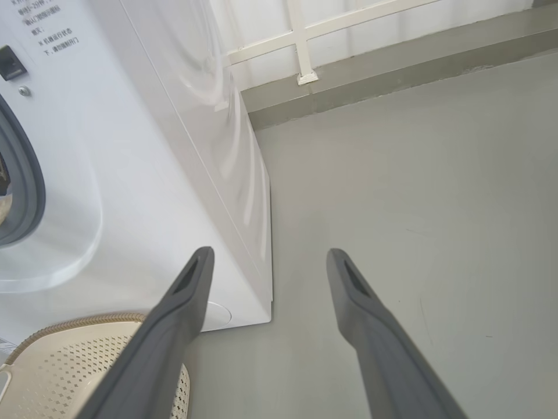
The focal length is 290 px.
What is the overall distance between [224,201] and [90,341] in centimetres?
33.4

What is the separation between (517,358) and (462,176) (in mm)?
354

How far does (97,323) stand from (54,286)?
0.088 m

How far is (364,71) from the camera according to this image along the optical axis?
93.4 cm

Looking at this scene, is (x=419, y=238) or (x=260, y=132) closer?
(x=419, y=238)

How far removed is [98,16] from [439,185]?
61.7cm

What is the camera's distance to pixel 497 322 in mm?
398

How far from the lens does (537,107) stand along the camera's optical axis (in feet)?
2.286

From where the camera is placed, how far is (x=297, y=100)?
36.72 inches

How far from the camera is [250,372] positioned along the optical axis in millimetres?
431

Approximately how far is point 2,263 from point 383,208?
25.11 inches

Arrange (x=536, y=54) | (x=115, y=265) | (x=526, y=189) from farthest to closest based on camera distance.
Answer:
(x=536, y=54), (x=526, y=189), (x=115, y=265)

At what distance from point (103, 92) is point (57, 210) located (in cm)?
17.4

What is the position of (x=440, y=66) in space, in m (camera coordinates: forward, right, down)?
(0.879, 0.482, -0.427)

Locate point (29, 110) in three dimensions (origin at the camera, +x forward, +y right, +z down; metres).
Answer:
(0.226, -0.210, -0.083)

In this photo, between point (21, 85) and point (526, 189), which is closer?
point (21, 85)

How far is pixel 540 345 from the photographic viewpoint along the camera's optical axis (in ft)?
1.197

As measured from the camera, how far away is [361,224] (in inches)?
22.98

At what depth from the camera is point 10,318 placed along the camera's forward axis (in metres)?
0.427

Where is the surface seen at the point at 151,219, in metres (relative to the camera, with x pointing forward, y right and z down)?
(0.295, -0.133, 0.010)

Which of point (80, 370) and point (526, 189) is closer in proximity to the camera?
point (80, 370)

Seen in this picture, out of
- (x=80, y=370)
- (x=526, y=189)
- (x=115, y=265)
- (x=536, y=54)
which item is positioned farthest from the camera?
(x=536, y=54)

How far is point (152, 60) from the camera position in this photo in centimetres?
23.7
